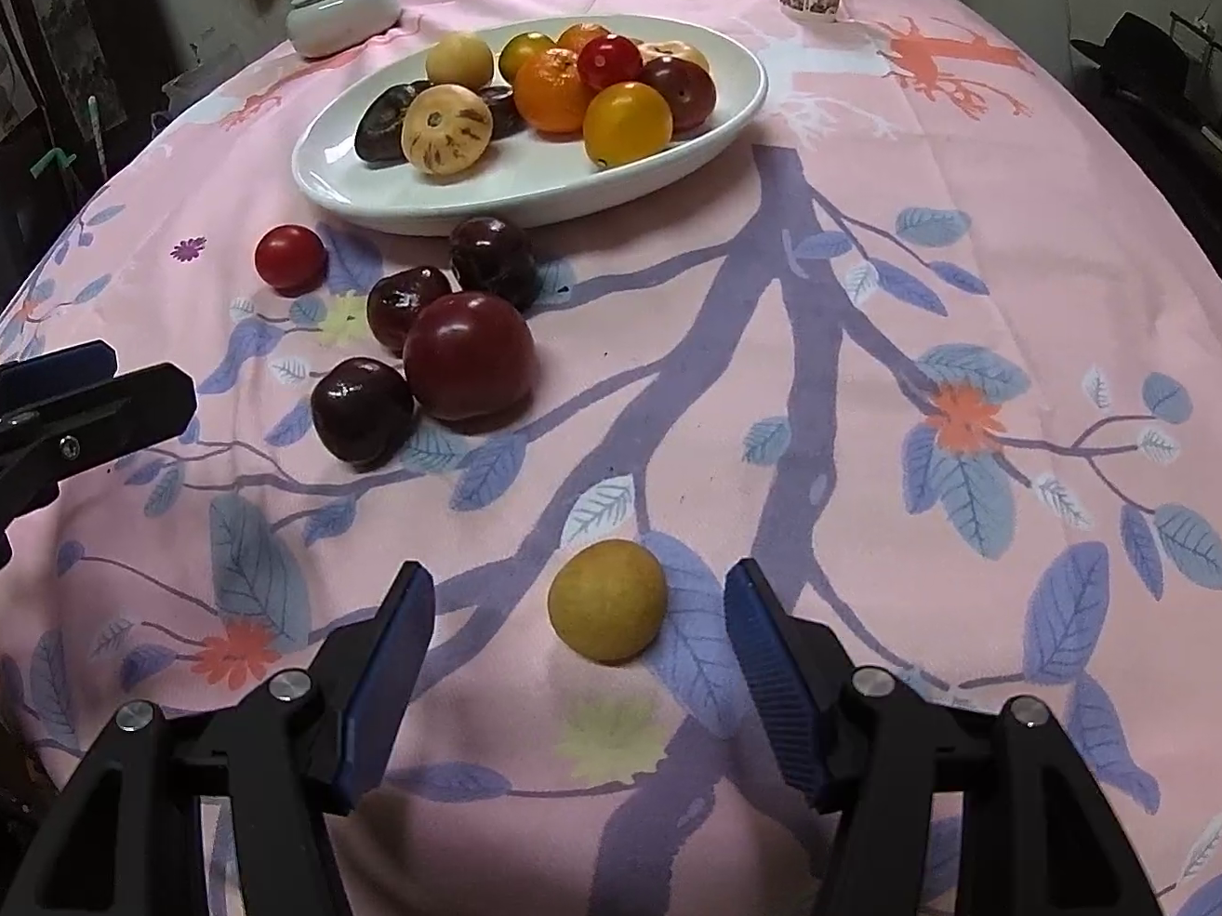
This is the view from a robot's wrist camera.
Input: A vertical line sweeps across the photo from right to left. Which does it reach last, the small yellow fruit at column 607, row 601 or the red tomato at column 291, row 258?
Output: The red tomato
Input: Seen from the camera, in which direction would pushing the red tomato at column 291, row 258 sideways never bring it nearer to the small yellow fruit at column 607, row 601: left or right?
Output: Left
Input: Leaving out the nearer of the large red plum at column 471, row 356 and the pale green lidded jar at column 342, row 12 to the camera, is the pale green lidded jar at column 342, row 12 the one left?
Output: Yes
